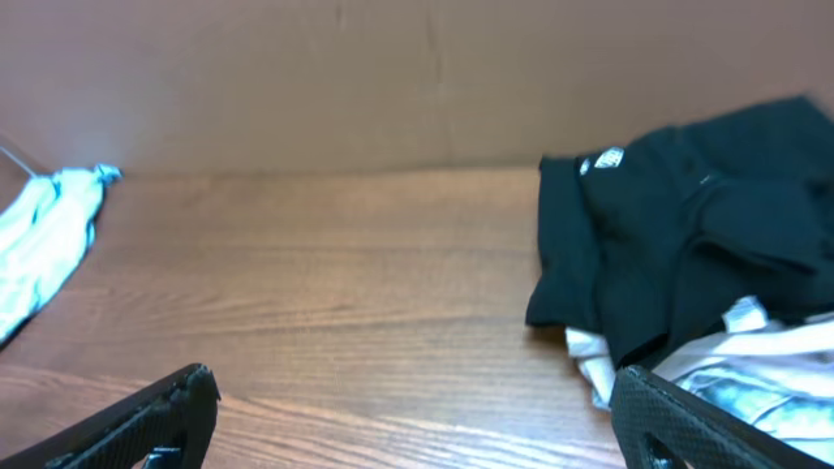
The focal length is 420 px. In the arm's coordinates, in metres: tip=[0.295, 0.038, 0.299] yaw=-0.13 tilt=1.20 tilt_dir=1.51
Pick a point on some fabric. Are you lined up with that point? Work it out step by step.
Fabric: pixel (687, 215)
Spot straight below the gripper: below the picture
Offset right in the picture ≈ 0.179 m
Offset up in the picture ≈ 0.188 m
Picture right, in the arm's axes = (cos(yaw), sin(yaw)) = (cos(-0.13), sin(-0.13)) = (0.992, -0.130)
Picture up, in the arm's axes = (-sin(yaw), cos(yaw)) = (0.130, 0.992)
Move = offset right * picture right + offset up * picture up = 0.179 * (0.992, -0.130) + 0.188 * (0.130, 0.992) = (0.202, 0.163) m
Goal = tip + move = (0.295, 0.038) + (0.202, 0.163) = (0.497, 0.201) m
Distance to move = sqrt(0.202^2 + 0.163^2) = 0.260 m
Lined up (within 0.02 m)? 0.260 >= 0.02, so no
